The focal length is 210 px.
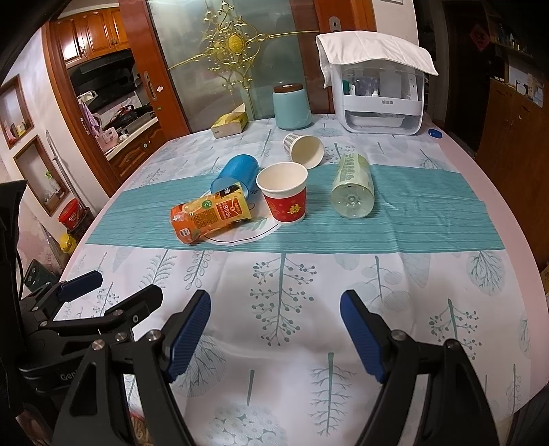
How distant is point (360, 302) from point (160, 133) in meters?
2.028

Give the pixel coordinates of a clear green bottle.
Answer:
[353, 185]

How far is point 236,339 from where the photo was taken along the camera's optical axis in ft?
0.705

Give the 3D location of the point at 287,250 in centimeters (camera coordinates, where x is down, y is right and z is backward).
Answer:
(1.9, 1.6, -28.6)

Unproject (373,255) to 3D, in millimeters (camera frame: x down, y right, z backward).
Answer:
(25, 129, -254)

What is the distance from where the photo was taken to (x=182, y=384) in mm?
182

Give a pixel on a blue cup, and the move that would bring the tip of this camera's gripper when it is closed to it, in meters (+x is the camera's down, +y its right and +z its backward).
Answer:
[232, 173], offset (-0.141, -0.072, -0.205)

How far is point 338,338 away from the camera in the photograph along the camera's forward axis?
0.647 ft

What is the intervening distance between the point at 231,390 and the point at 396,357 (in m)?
0.188

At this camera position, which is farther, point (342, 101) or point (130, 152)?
point (130, 152)

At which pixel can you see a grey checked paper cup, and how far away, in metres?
(304, 149), 0.390 metres

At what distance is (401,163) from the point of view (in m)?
0.375

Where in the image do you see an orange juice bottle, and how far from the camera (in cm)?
(209, 214), 29.4 cm

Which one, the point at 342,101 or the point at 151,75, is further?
the point at 151,75

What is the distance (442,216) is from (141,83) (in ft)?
8.900

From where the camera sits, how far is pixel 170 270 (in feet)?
0.986

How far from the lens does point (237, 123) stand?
0.594 meters

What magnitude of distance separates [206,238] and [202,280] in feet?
0.261

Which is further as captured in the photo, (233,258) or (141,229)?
(141,229)

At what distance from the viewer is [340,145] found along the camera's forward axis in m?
0.454

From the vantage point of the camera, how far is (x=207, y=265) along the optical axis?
11.53 inches

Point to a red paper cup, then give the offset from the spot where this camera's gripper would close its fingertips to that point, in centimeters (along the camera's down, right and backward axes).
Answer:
[284, 196], offset (-8.8, 1.0, -13.4)
